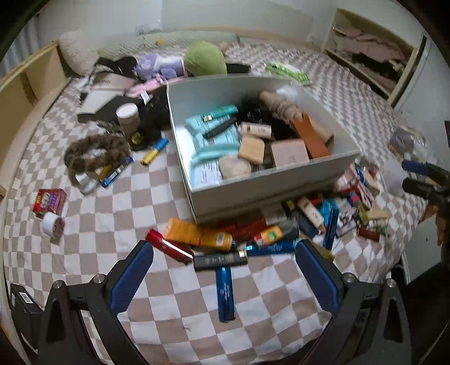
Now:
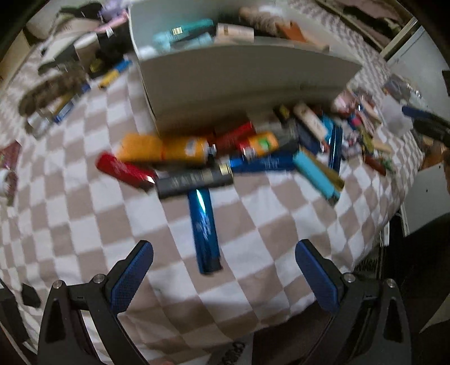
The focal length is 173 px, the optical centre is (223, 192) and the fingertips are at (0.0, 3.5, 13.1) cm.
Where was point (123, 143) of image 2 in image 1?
[168, 226]
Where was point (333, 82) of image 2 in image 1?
[333, 173]
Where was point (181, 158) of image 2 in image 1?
[212, 245]
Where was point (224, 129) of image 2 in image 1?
[243, 222]
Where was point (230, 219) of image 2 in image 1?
[243, 288]
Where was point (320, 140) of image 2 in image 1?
[317, 226]
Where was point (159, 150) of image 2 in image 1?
[197, 237]
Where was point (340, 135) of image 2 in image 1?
[336, 218]
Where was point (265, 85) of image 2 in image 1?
[276, 192]
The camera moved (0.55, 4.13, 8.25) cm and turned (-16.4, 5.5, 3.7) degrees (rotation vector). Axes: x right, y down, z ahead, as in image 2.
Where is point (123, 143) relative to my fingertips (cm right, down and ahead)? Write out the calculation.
In image 1: (168, 226)
Lens distortion: too large to triangulate
Depth ~ 16.7 cm
Right of the camera ~ -11.3 cm
Down from the camera ~ -5.6 cm
Offset = (right, down, depth) - fingertips = (-11.3, -5.6, 16.7) - (0.0, 3.5, 13.1) = (-11.3, -9.1, 3.6) cm
Between the fingers? no
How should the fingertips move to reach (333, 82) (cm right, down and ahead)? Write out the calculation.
In image 1: (333, 173)
Lens distortion: too large to triangulate
Depth ~ 18.1 cm
Right of the camera ~ 16.5 cm
Down from the camera ~ -16.4 cm
Offset = (right, down, depth) - fingertips = (16.5, -16.4, 18.1) - (0.0, 3.5, 13.1) = (16.5, -19.9, 5.0) cm
Between the fingers? no
